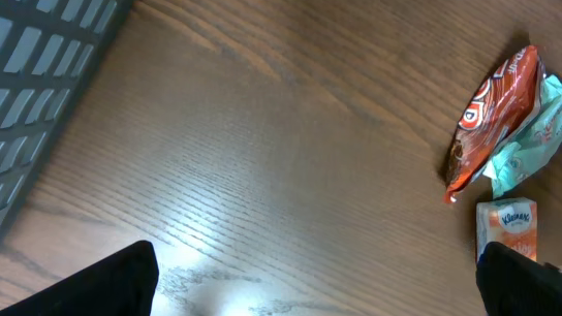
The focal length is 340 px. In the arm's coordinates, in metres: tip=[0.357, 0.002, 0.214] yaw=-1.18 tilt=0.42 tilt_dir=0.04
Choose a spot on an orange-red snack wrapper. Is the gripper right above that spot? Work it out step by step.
Orange-red snack wrapper: pixel (505, 103)
Spot straight below the gripper: (279, 162)
Error right in the image ~ 0.208 m
Error up in the image ~ 0.057 m
Image right, in the arm's axes = (cos(yaw), sin(yaw)) = (cos(-1.18), sin(-1.18)) = (0.381, -0.925)
Image up, in the arm's axes = (-sin(yaw), cos(yaw)) = (0.925, 0.381)
Move = error right * image right + error up * image up = 0.208 * (0.381, -0.925) + 0.057 * (0.925, 0.381) = (0.132, -0.171) m
New position = tip + move = (0.357, 0.002) + (0.132, -0.171) = (0.489, -0.169) m
Length of the move = sqrt(0.132**2 + (-0.171)**2) = 0.216 m
Lined up (within 0.02 m)? 0.216 >= 0.02, so no
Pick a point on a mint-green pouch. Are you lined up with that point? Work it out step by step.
Mint-green pouch: pixel (524, 155)
Spot straight below the gripper: (279, 162)
Error right in the image ~ 0.218 m
Error up in the image ~ 0.010 m
Image right, in the arm's axes = (cos(yaw), sin(yaw)) = (cos(-1.18), sin(-1.18)) = (0.381, -0.925)
Image up, in the arm's axes = (-sin(yaw), cos(yaw)) = (0.925, 0.381)
Move = error right * image right + error up * image up = 0.218 * (0.381, -0.925) + 0.010 * (0.925, 0.381) = (0.092, -0.198) m
New position = tip + move = (0.357, 0.002) + (0.092, -0.198) = (0.449, -0.196) m
Length of the move = sqrt(0.092**2 + (-0.198)**2) = 0.218 m
Lined up (within 0.02 m)? 0.218 >= 0.02, so no
